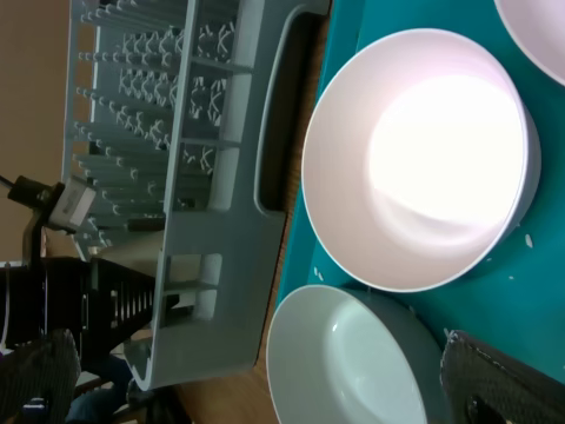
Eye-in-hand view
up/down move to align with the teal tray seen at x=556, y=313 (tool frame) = down: 3.9 centimetres
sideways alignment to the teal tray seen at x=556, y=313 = right: 13.0 centimetres
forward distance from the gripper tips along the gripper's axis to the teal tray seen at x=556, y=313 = 6.0 centimetres
